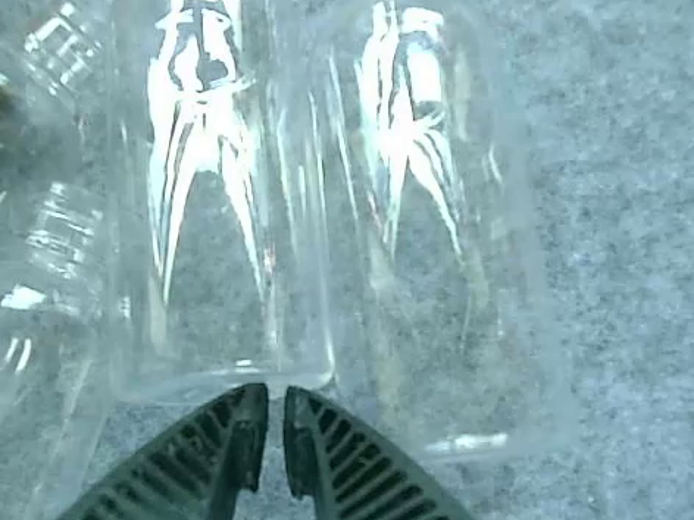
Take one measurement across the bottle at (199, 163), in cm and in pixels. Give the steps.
Physical span ≈ 4.6 cm
Edge pixels: (119, 166), (305, 161)
Span in pixels = sqrt((305 - 119)^2 + (166 - 161)^2) = 186 px
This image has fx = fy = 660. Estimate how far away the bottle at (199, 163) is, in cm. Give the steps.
Depth = focal length * physical span / span in pixels = 660 * 4.6 / 186 = 16.3 cm
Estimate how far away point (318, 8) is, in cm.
16.9
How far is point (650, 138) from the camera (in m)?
0.15
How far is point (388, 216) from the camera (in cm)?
15.4
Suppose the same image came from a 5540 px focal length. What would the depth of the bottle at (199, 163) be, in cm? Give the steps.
Depth = focal length * physical span / span in pixels = 5540 * 4.6 / 186 = 137.0 cm
